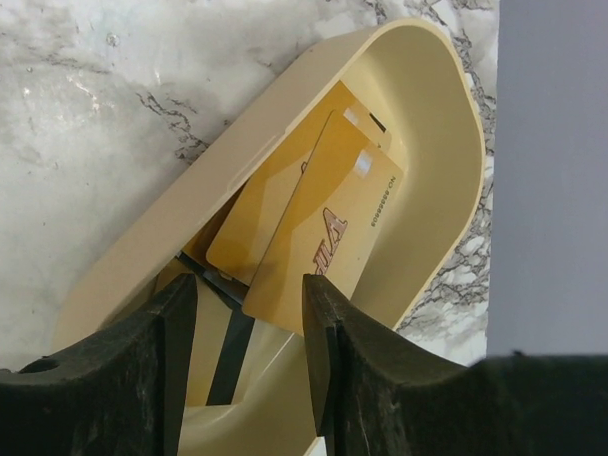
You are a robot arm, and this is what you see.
(1) Please identify which of pixel (521, 171) and pixel (304, 307) is nearest the camera.
Solution: Pixel (304, 307) is closer.
(2) I need to know which is nearer the camera, pixel (192, 286) or pixel (490, 57).
Solution: Pixel (192, 286) is nearer the lens.
(3) Pixel (170, 64) — depth?
Solution: Looks like 14.7 cm.
